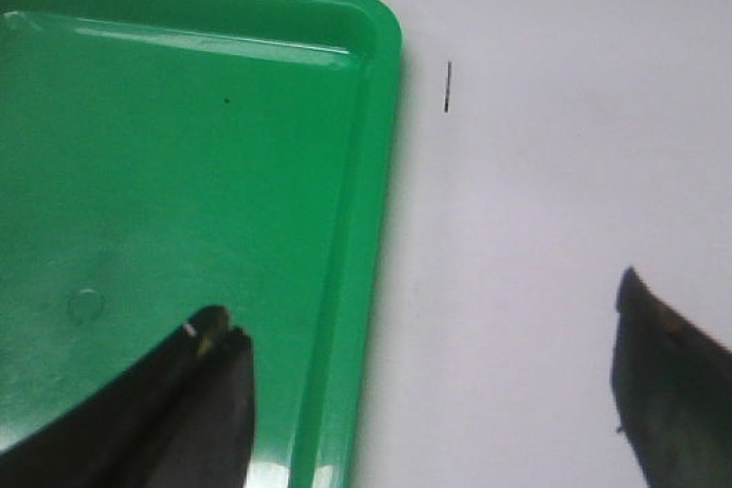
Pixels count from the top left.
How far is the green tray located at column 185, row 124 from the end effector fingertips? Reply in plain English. From the end effector fingertips to the green tray located at column 185, row 124 it is 0.290 metres.
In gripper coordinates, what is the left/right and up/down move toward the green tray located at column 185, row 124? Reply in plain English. In the end effector's frame, pointing the fingers straight at the green tray located at column 185, row 124 calls for a shift of 0.130 metres to the left and 0.039 metres down.
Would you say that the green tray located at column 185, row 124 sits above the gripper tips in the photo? Yes.
